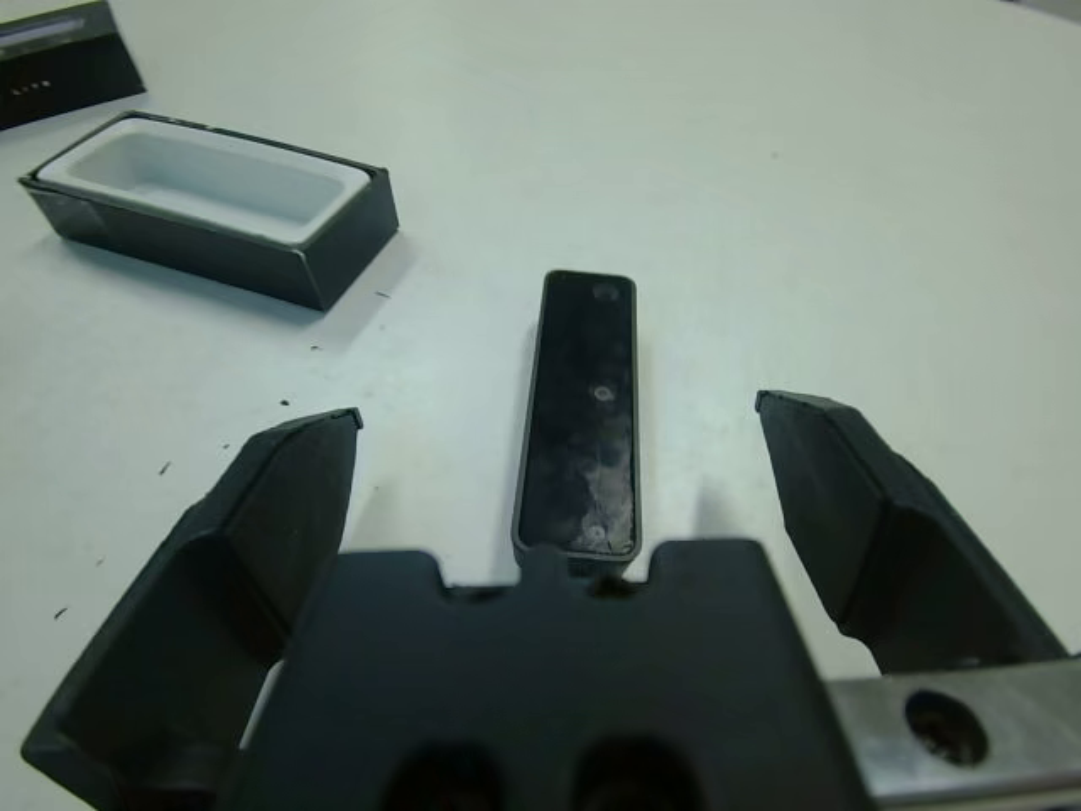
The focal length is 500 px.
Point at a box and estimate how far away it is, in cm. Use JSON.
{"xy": [294, 240], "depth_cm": 13.9}
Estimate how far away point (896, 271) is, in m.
0.185
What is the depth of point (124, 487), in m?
0.120
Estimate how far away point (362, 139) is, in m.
0.213
